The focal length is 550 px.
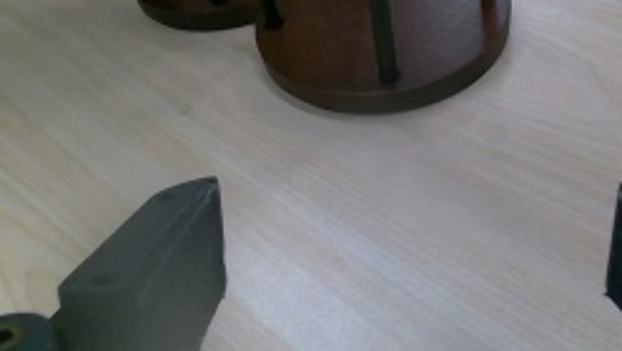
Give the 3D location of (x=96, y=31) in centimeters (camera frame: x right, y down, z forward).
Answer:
(-10.6, -7.2, 28.4)

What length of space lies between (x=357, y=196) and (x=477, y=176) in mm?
40

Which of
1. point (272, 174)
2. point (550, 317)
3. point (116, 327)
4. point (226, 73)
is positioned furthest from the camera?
point (226, 73)

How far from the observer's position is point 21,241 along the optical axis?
202 millimetres

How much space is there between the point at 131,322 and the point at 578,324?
0.386 ft

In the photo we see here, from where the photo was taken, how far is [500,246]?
0.16 meters

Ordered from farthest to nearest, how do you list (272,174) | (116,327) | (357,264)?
1. (272,174)
2. (357,264)
3. (116,327)

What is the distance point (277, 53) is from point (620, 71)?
132 millimetres

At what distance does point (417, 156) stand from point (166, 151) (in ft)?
0.32

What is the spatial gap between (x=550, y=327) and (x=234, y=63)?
0.17 metres

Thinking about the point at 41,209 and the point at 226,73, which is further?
the point at 226,73

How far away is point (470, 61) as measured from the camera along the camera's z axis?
0.641 ft

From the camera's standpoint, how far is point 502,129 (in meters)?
0.18

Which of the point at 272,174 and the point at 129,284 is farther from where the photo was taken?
the point at 272,174

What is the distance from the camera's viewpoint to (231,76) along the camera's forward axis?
0.24m

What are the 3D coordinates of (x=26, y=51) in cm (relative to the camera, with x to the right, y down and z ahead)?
(-14.1, -6.2, 28.7)

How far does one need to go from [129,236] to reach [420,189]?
11.5 cm

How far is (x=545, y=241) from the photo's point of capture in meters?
0.15

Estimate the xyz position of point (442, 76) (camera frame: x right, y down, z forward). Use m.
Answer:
(0.048, -0.036, 0.193)

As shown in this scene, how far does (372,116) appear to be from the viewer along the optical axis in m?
0.20

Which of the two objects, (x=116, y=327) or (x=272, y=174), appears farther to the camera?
(x=272, y=174)

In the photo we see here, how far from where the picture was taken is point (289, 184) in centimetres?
19.1

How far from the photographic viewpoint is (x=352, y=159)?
19.3 cm
